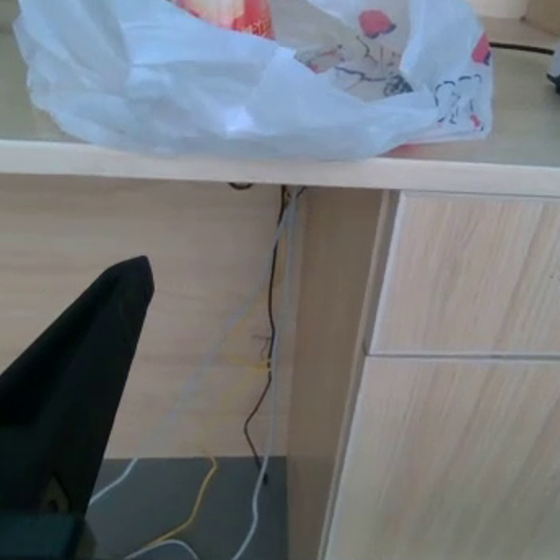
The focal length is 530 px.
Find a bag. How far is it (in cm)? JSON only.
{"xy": [368, 82], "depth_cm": 40.4}
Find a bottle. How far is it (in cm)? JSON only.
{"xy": [246, 18], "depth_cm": 29.1}
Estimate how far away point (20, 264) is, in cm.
85.4
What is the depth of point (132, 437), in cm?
114.1
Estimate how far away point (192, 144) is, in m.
0.226
